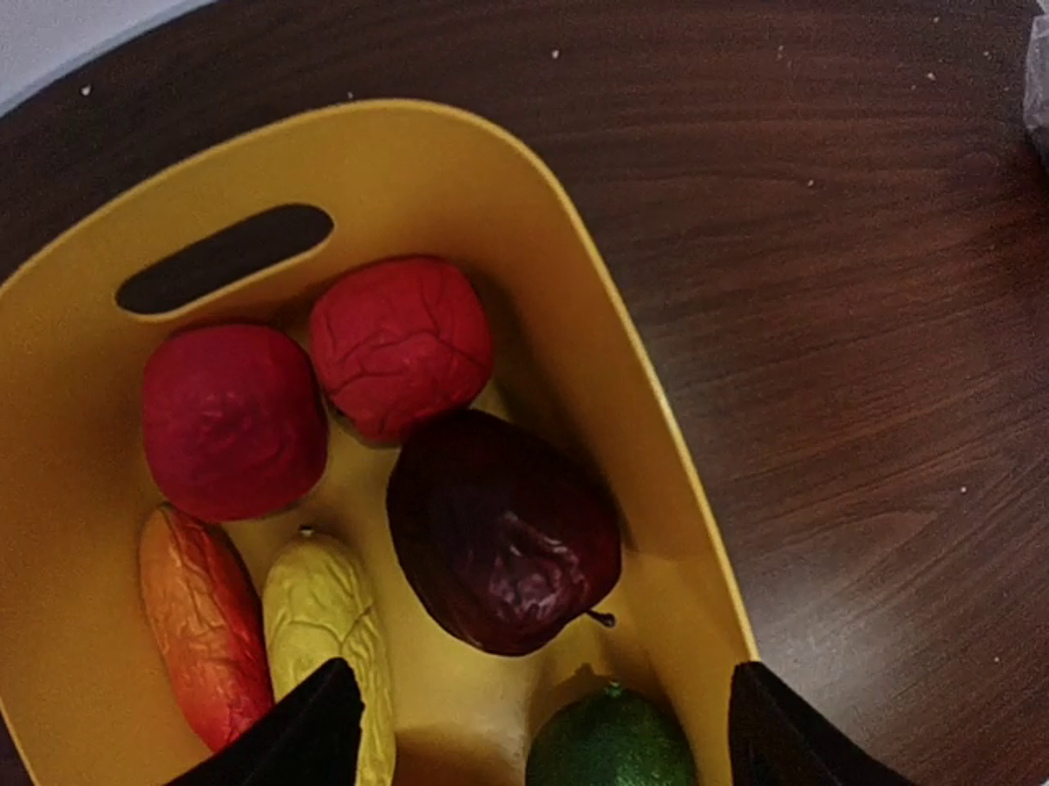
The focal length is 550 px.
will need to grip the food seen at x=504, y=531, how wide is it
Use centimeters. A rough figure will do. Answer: 8 cm
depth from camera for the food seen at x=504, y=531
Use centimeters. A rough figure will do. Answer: 17 cm
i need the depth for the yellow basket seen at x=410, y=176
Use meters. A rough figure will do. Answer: 0.15 m
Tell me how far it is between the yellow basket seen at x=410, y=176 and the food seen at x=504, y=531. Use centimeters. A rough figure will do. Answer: 11 cm
